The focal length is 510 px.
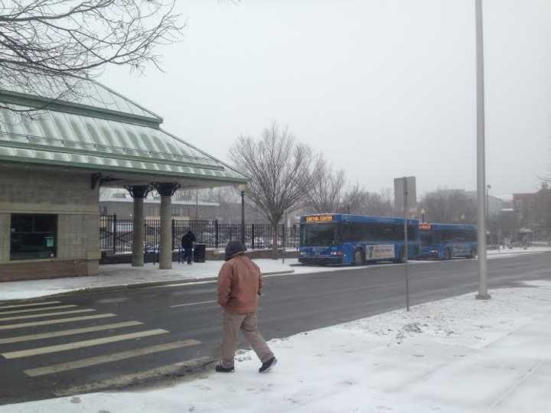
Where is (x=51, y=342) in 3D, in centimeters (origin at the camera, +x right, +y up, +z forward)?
(-377, -229, 854)

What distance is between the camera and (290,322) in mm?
10562

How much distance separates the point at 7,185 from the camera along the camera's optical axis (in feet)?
56.9

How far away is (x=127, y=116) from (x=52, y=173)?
14.6ft

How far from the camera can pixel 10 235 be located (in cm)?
1733

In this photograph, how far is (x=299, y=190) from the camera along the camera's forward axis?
32.3 meters

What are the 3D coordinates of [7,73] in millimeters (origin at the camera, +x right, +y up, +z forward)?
(-3770, 1877, 7133)

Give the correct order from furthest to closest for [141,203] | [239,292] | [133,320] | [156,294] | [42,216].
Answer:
[141,203], [42,216], [156,294], [133,320], [239,292]

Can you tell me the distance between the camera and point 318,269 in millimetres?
26984

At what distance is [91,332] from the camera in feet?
30.8

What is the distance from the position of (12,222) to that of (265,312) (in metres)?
10.7

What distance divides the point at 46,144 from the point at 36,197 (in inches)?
82.5

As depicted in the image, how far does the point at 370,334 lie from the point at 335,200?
37.5 metres

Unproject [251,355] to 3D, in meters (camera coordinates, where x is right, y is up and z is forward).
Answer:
(-0.35, -2.18, 7.45)

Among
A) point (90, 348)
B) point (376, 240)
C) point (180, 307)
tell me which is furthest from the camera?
point (376, 240)

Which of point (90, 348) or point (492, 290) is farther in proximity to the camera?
point (492, 290)

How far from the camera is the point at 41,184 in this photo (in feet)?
59.6

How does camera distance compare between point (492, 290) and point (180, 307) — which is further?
point (492, 290)

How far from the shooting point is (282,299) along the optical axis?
14.4 meters

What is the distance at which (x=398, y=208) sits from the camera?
11.2 m

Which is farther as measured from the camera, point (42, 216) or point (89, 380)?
point (42, 216)

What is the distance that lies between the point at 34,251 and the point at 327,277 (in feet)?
38.4

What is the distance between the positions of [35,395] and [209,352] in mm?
2678
